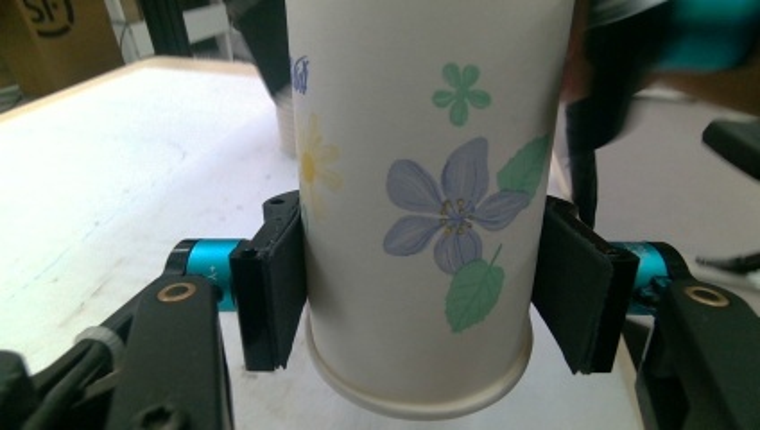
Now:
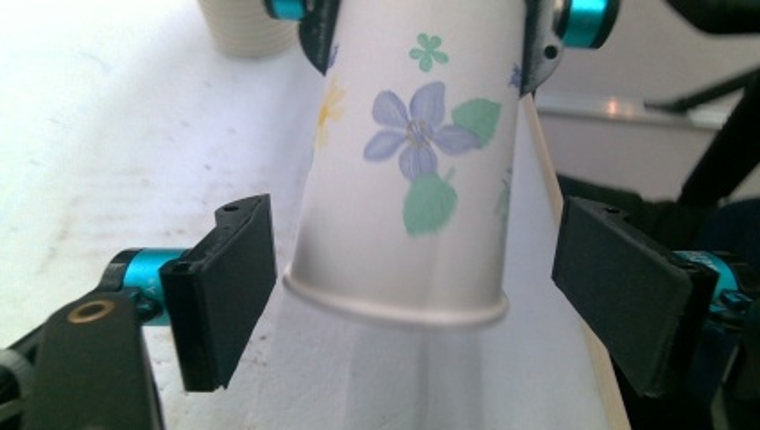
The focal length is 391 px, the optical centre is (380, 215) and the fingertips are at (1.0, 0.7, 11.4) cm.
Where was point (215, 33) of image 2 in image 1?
[285, 136]
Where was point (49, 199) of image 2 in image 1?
[97, 257]
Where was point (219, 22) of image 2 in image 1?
[291, 127]
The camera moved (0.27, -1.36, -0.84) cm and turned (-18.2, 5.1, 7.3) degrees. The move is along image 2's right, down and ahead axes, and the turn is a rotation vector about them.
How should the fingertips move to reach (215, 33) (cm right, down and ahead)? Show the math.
Same point in image 1: (285, 136)
Lens distortion: small, but there's too little parallax to triangulate reliably
Estimated depth ≈ 28.7 cm
Right of the camera ≈ -12.2 cm
Down from the camera ≈ -13.5 cm
Offset = (right, down, depth) - fingertips = (-12.2, -13.5, 28.7) - (1.0, 0.7, 11.4) = (-13.2, -14.2, 17.3) cm
Is that point where the fingertips would close? no
